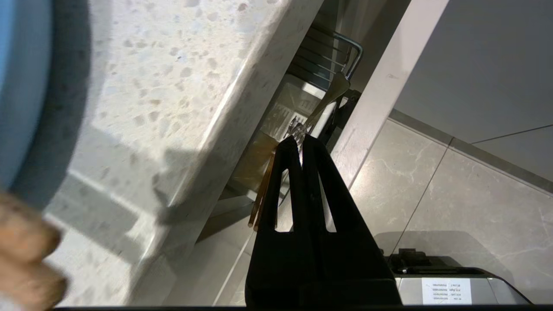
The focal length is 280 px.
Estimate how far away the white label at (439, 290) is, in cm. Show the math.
Physical size ~ 9.9 cm
Opposite edges: (422, 291), (470, 290)
Apparent size = sqrt((470 - 422)**2 + (291 - 290)**2) = 48 px
Depth = focal length * physical size / apparent size = 280 * 9.9 / 48 = 57.8 cm
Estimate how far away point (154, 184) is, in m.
0.121
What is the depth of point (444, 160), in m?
0.874
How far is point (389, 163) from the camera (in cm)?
90.4
